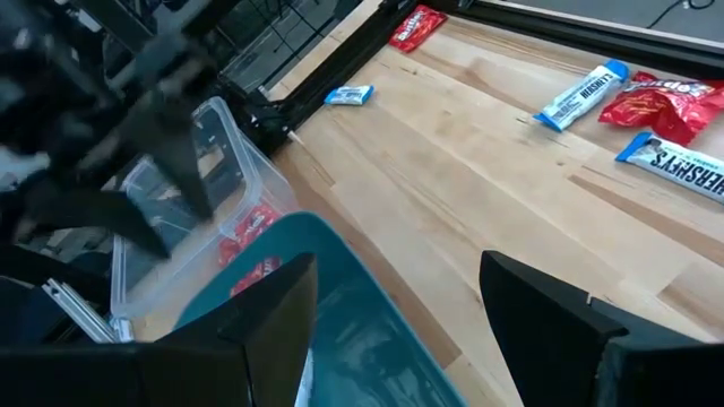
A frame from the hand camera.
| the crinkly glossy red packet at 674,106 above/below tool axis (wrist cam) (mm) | up by 25 |
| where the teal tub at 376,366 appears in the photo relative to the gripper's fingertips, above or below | below |
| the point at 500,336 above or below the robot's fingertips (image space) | below |
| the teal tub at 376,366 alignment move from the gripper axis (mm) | left by 4, down by 205 |
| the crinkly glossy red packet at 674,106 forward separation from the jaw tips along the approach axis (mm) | 218 |
